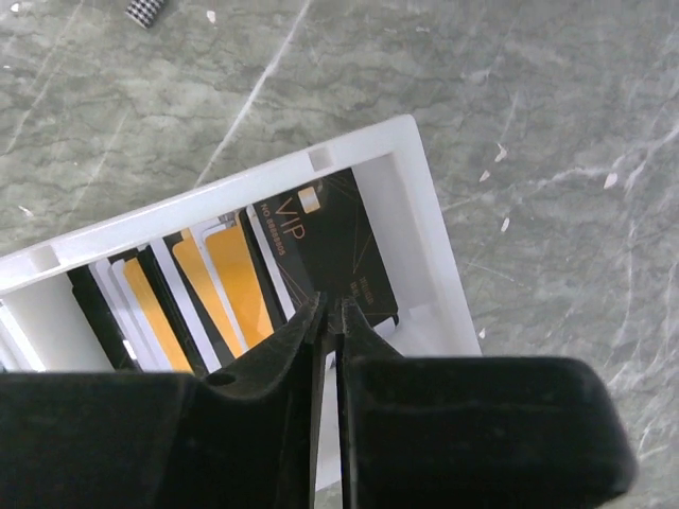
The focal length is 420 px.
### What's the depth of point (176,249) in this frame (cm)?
I'd say 18.5 cm.

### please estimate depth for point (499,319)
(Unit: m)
That's 0.254 m.

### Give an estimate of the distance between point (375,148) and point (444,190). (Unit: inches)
4.0 in or so.

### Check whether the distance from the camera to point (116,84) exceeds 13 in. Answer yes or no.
No.

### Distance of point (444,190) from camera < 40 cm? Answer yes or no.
Yes.

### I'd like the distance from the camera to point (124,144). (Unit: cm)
It's 19.3 cm away.

